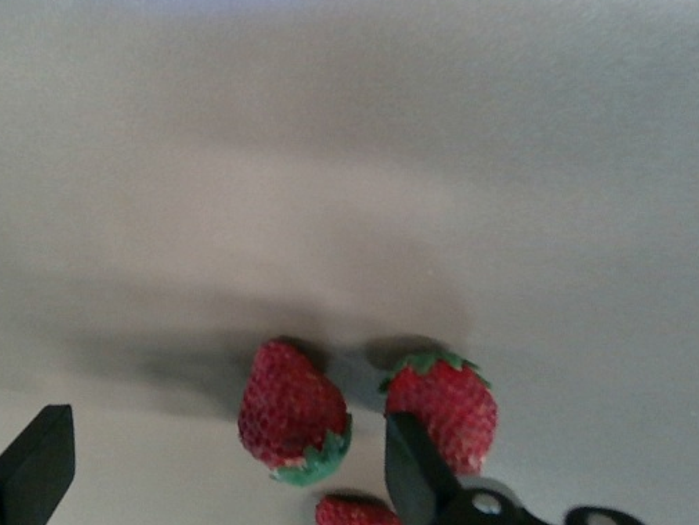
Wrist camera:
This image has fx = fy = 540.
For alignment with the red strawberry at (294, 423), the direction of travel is right.
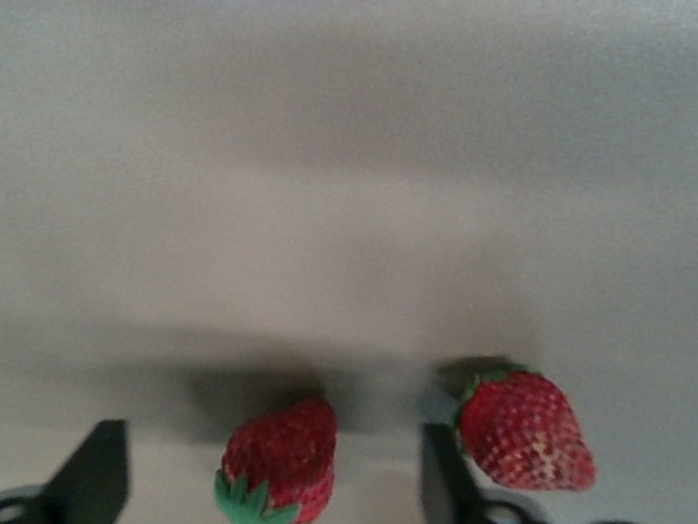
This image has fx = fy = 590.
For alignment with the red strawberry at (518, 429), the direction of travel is right.
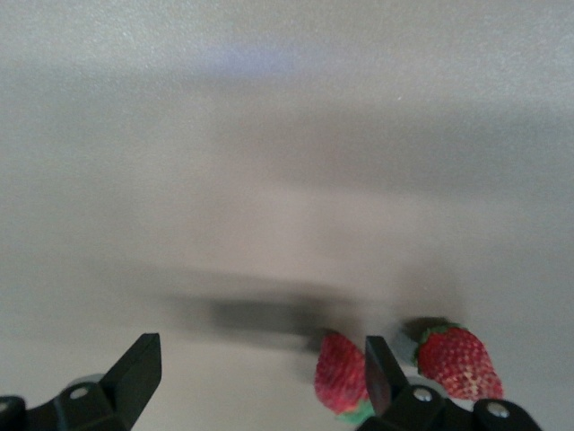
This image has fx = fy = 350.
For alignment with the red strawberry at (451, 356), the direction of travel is right.
